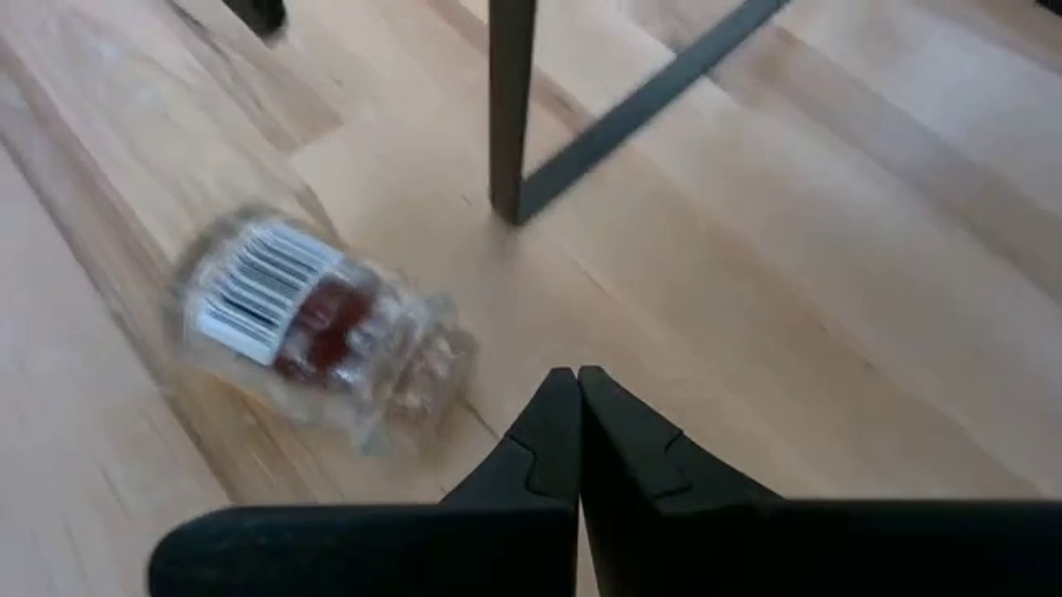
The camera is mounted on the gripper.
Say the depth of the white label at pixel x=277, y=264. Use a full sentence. The camera is separated from the white label at pixel x=277, y=264 by 11.1 cm.
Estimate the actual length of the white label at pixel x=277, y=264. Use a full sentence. In real life, the white label at pixel x=277, y=264 is about 2.8 cm long.
